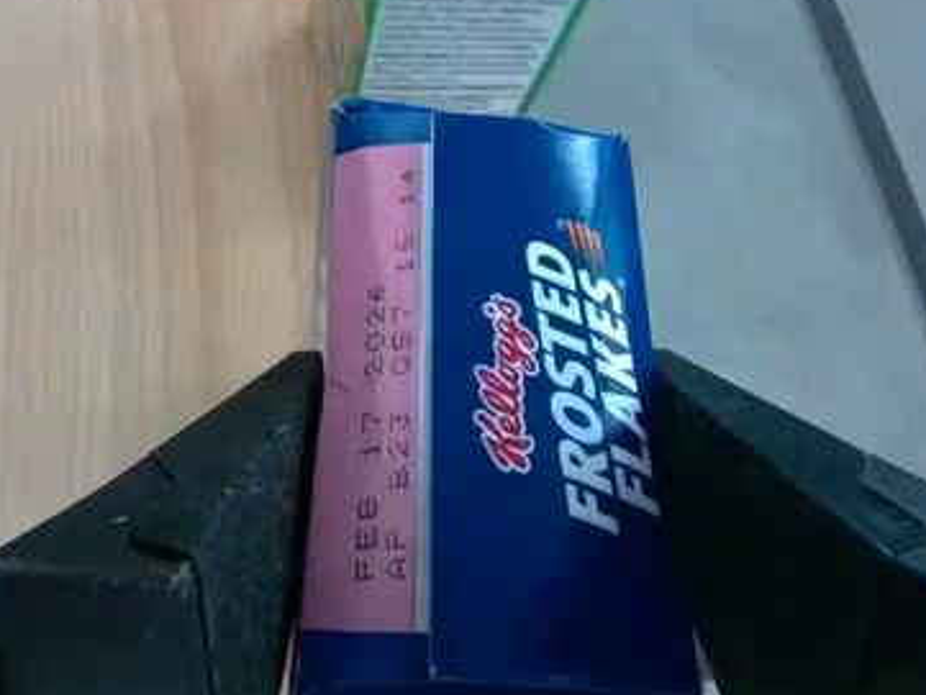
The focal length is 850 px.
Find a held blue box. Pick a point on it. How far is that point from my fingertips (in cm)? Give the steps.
Where the fingertips would meet: at (509, 390), depth: about 10.9 cm
Held blue box: at (504, 544), depth: about 8.3 cm
Ahead = object depth - fingertip depth = 8.3 - 10.9 = -2.6 cm
Right of the fingertips: about -0.3 cm
Down from the fingertips: about 1.1 cm
Total distance = sqrt(ahead^2 + right^2 + down^2) = sqrt((-2.6)^2 + (-0.3)^2 + 1.1^2) = 2.8 cm
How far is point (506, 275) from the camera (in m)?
0.096
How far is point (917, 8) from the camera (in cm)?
177.2
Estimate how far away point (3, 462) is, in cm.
20.1
